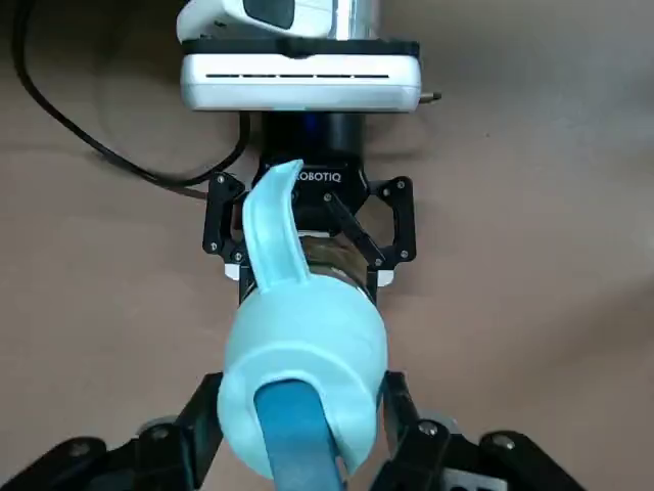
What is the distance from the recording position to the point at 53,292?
31.6 cm

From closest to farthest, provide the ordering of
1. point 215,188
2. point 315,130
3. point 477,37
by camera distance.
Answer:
point 315,130
point 215,188
point 477,37

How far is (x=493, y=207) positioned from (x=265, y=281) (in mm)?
261

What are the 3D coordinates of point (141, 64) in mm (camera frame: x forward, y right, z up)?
(319, -152, 148)

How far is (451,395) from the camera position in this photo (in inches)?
13.50

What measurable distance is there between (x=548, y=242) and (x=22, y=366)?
1.483ft

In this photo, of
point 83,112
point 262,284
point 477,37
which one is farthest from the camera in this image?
point 477,37

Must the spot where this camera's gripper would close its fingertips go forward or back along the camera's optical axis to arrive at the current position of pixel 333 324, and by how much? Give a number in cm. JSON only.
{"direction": "back", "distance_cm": 1.8}

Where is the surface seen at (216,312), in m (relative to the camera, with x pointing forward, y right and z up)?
(0.326, -0.093, -0.054)

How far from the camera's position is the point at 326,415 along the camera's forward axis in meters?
0.12

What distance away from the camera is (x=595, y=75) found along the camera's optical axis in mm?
349

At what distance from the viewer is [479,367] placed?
345 millimetres

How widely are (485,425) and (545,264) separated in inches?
5.94

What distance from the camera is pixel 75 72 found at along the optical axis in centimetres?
31.5

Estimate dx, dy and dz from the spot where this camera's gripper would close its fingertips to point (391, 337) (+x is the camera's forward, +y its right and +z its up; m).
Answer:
(0.183, 0.063, -0.022)

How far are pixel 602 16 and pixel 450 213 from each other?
0.22 meters

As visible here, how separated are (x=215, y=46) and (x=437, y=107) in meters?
0.21

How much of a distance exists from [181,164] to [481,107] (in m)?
0.26

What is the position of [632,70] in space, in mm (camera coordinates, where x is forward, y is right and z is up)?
(352, 271, 158)

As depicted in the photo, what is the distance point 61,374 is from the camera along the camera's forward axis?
318mm

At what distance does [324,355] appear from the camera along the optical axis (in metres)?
0.12

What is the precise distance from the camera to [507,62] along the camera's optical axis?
0.34 meters

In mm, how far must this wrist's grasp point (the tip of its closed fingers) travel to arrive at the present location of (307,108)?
129

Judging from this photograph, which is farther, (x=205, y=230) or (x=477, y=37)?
(x=477, y=37)

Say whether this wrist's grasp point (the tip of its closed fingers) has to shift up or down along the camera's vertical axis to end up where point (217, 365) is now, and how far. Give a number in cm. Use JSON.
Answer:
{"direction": "down", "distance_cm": 4.4}

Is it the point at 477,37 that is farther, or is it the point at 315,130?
the point at 477,37

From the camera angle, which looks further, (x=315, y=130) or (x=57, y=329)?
(x=57, y=329)
